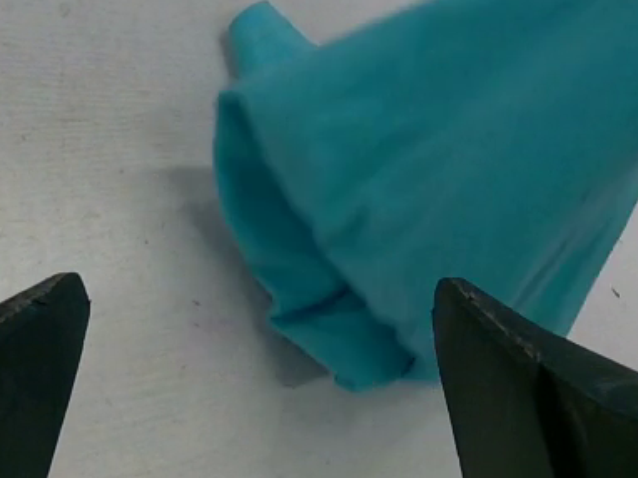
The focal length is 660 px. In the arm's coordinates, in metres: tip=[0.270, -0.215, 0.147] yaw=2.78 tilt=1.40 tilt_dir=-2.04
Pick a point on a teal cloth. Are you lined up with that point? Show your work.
Teal cloth: pixel (349, 186)
Where the gripper would land if lowered straight down: (88, 398)
Error right in the picture ~ 0.065 m
Error up in the picture ~ 0.071 m
Picture right, in the arm's axes = (cos(yaw), sin(yaw)) = (cos(2.78), sin(2.78)) = (-0.935, 0.354)
Picture up, in the arm's axes = (-sin(yaw), cos(yaw)) = (-0.354, -0.935)
Move = error right * picture right + error up * picture up = 0.065 * (-0.935, 0.354) + 0.071 * (-0.354, -0.935) = (-0.086, -0.043) m
New position = tip + move = (0.270, -0.215) + (-0.086, -0.043) = (0.184, -0.258) m
Distance to move = sqrt((-0.086)**2 + (-0.043)**2) = 0.096 m
Lined up (within 0.02 m)? 0.096 >= 0.02, so no
